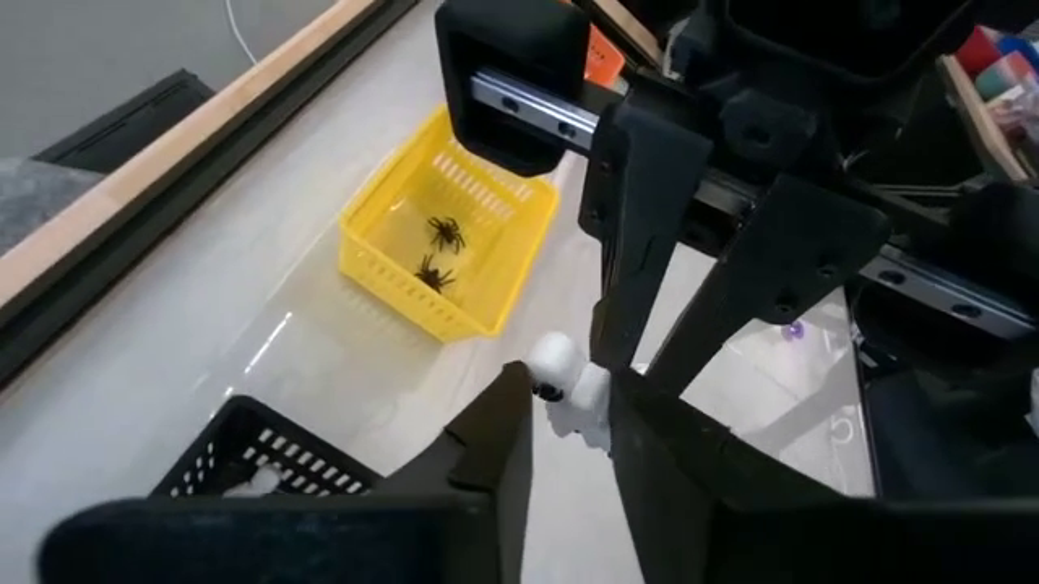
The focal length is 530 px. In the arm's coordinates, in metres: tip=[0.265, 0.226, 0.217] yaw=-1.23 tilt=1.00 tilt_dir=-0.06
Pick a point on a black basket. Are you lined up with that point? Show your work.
Black basket: pixel (250, 438)
Spot straight below the gripper: (545, 403)
Error right in the image ≈ -0.047 m
Error up in the image ≈ 0.027 m (measured in the arm's xy plane; from this camera angle, the point appears below the landing spot)
Image right, in the arm's axes = (cos(yaw), sin(yaw)) = (cos(-1.23), sin(-1.23)) = (0.334, -0.942)
Image up, in the arm's axes = (-sin(yaw), cos(yaw)) = (0.942, 0.334)
Move = error right × image right + error up × image up = -0.047 × (0.334, -0.942) + 0.027 × (0.942, 0.334) = (0.010, 0.053) m
Target = tip + move = (0.265, 0.226) + (0.010, 0.053) = (0.275, 0.279) m
Length of the move = √(0.010² + 0.053²) = 0.054 m
Lined up (within 0.02 m)? 0.054 ≥ 0.02, so no
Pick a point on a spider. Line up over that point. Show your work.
Spider: pixel (448, 237)
Spot straight below the gripper: (545, 403)
Error right in the image ≈ 0.053 m (measured in the arm's xy plane; from this camera angle, the point appears left of the landing spot)
Error up in the image ≈ 0.202 m
Image right, in the arm's axes = (cos(yaw), sin(yaw)) = (cos(-1.23), sin(-1.23)) = (0.334, -0.942)
Image up, in the arm's axes = (-sin(yaw), cos(yaw)) = (0.942, 0.334)
Move = error right × image right + error up × image up = 0.053 × (0.334, -0.942) + 0.202 × (0.942, 0.334) = (0.208, 0.018) m
Target = tip + move = (0.265, 0.226) + (0.208, 0.018) = (0.473, 0.244) m
Length of the move = √(0.208² + 0.018²) = 0.209 m
Lined up to begin with (within 0.02 m)? 0.209 ≥ 0.02, so no
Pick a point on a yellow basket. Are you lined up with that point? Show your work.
Yellow basket: pixel (434, 184)
Spot straight below the gripper: (545, 403)
Error right in the image ≈ 0.035 m (measured in the arm's xy plane; from this camera angle, the point appears left of the landing spot)
Error up in the image ≈ 0.246 m
Image right, in the arm's axes = (cos(yaw), sin(yaw)) = (cos(-1.23), sin(-1.23)) = (0.334, -0.942)
Image up, in the arm's axes = (-sin(yaw), cos(yaw)) = (0.942, 0.334)
Move = error right × image right + error up × image up = 0.035 × (0.334, -0.942) + 0.246 × (0.942, 0.334) = (0.243, 0.049) m
Target = tip + move = (0.265, 0.226) + (0.243, 0.049) = (0.508, 0.275) m
Length of the move = √(0.243² + 0.049²) = 0.248 m
Lined up (within 0.02 m)? 0.248 ≥ 0.02, so no
